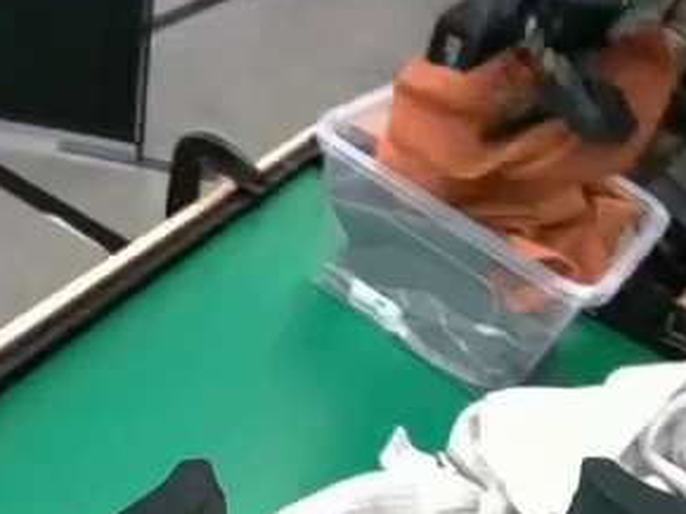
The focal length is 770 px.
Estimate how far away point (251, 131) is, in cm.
235.7
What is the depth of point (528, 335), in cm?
57.7
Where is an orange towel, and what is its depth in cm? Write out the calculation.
Pixel: (523, 183)
Opposite edges: (396, 86), (636, 160)
Size in the image = sqrt((636 - 396)^2 + (160 - 86)^2) = 251 px
True size ≈ 17.5 cm
Distance from the camera = focal length * true size / size in the image = 770 * 17.5 / 251 = 53.7 cm
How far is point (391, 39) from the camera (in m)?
3.065
